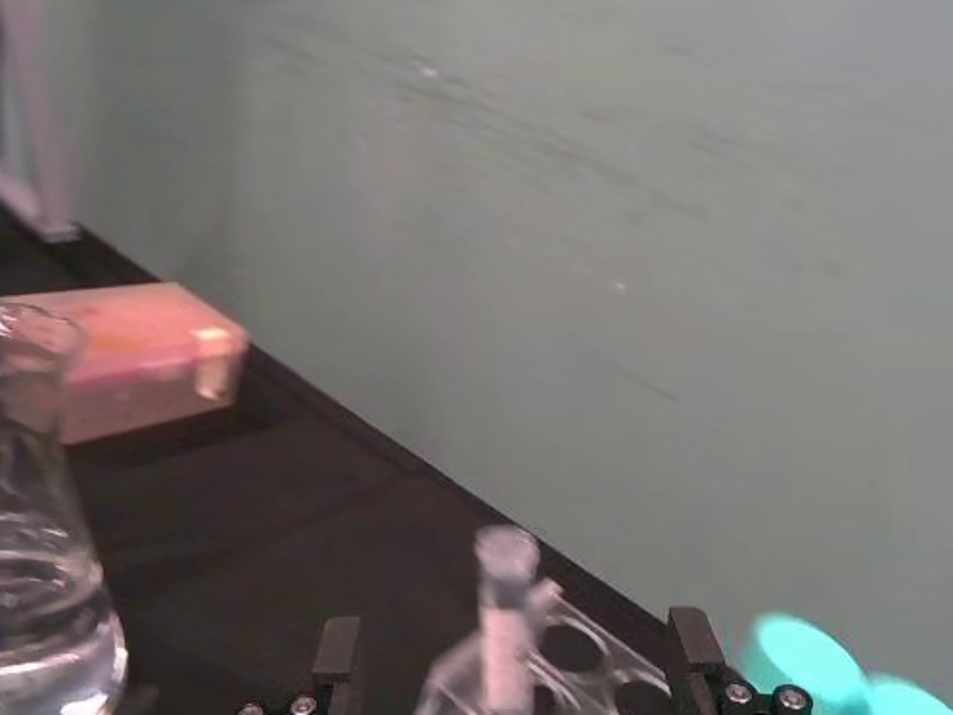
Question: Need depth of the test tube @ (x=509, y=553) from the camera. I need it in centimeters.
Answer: The test tube @ (x=509, y=553) has a depth from the camera of 24.2cm.

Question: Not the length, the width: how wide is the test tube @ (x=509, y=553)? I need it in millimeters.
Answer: Side to side, the width of the test tube @ (x=509, y=553) is about 16mm.

